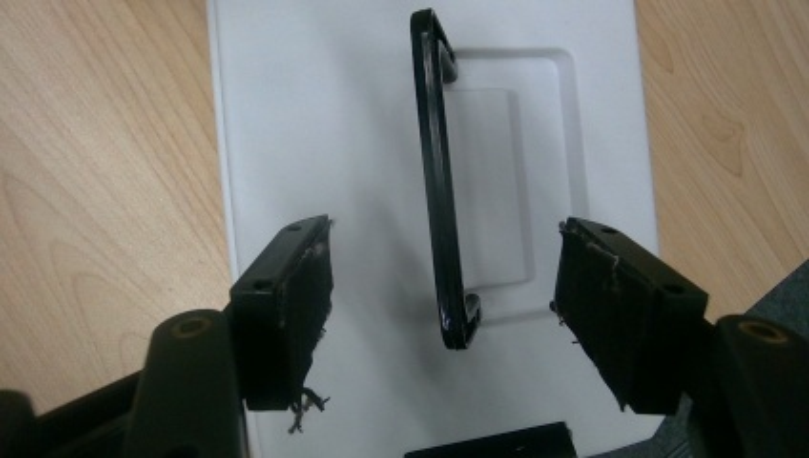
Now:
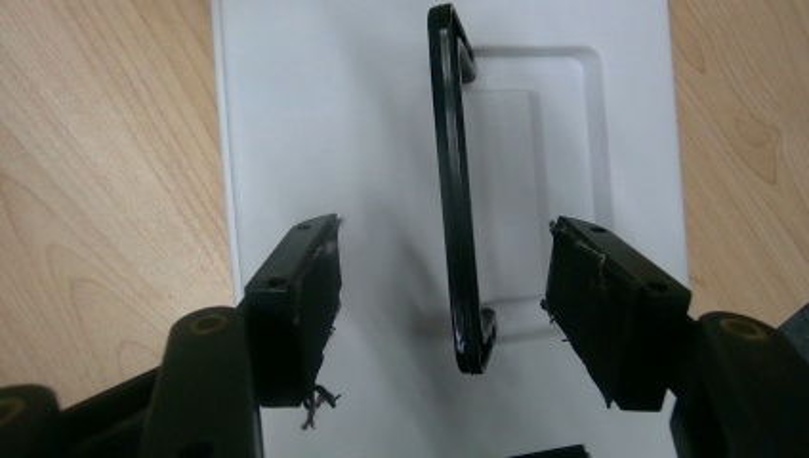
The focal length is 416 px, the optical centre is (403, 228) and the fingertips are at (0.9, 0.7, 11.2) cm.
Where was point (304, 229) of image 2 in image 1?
[294, 231]
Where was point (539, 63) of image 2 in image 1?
[516, 64]
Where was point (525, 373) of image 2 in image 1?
[508, 353]
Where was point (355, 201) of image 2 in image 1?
[347, 201]
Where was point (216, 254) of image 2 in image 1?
[214, 249]
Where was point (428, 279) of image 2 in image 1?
[415, 265]
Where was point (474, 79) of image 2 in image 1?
[455, 79]
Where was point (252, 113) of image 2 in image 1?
[248, 113]
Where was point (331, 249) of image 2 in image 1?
[320, 250]
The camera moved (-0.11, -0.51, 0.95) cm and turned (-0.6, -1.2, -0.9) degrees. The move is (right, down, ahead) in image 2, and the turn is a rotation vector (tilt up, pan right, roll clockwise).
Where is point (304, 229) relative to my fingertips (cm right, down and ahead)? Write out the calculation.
Match in image 1: (294, 231)
Lens distortion: small
Without the rotation = (294, 231) rotated by (0.6, 1.2, 0.9) degrees = (303, 225)
Parallax in y = 225 - 229 = -4 px, too small to triangulate
Depth ≈ 10.0 cm
Right of the camera = (x - centre x) × depth / focal length = (304 - 403) × 10.0 / 416 = -2.4 cm
Down from the camera = (y - centre y) × depth / focal length = (229 - 228) × 10.0 / 416 = 0.0 cm
Offset = (right, down, depth) - fingertips = (-2.4, 0.0, 10.0) - (0.9, 0.7, 11.2) = (-3.3, -0.7, -1.2) cm
Between the fingers? maybe
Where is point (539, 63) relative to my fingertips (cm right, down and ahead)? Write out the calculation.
Match in image 1: (516, 64)
Lens distortion: small
Without the rotation = (516, 64) rotated by (0.6, 1.2, 0.9) degrees = (529, 60)
Parallax in x = 529 - 539 = -10 px
Pixels from centre = 529 - 403 = 126 px
Depth = (focal length × move right - pixels from centre × move ahead) / parallax = (416 × (-0.11) - 126 × 0.95) / (-10) = (-45.76 - 119.7) / (-10) = -165.46 / (-10) = 16.5 cm
Right of the camera = (x - centre x) × depth / focal length = (539 - 403) × 16.5 / 416 = 5.4 cm
Down from the camera = (y - centre y) × depth / focal length = (63 - 228) × 16.5 / 416 = -6.5 cm
Offset = (right, down, depth) - fingertips = (5.4, -6.5, 16.5) - (0.9, 0.7, 11.2) = (4.5, -7.2, 5.3) cm
Between the fingers? no
